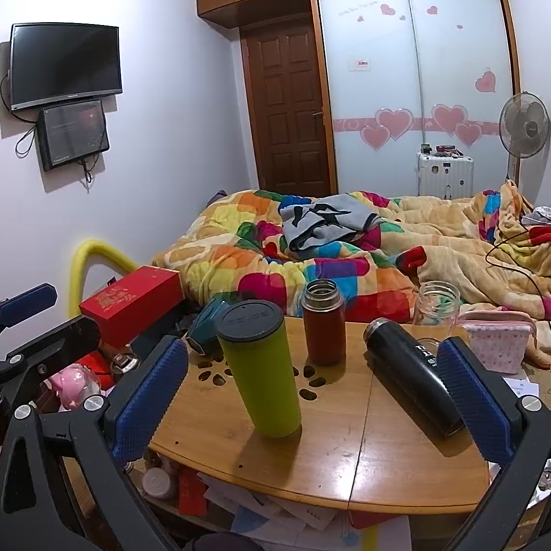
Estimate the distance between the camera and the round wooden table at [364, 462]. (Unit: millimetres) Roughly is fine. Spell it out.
Two hundred eighty-one millimetres
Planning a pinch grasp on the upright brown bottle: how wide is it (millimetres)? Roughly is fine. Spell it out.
Fifty-eight millimetres
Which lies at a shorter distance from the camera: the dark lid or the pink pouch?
The dark lid
